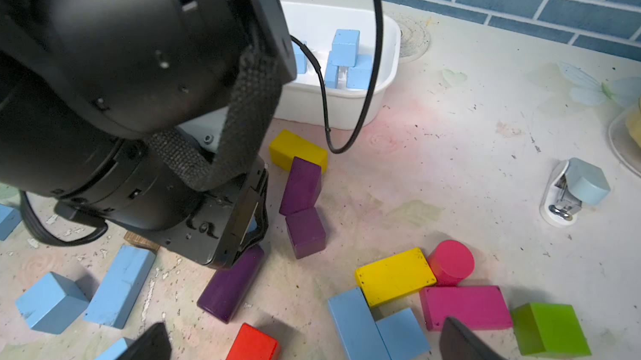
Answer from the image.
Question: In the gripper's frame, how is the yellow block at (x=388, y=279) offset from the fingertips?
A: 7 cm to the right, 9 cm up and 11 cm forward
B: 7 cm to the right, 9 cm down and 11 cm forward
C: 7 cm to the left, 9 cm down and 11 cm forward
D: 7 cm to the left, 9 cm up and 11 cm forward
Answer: B

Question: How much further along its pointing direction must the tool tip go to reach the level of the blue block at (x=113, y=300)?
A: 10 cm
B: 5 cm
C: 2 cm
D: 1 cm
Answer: A

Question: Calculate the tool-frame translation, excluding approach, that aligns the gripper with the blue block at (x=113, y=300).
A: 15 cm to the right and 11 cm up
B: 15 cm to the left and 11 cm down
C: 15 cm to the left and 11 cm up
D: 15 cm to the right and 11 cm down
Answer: B

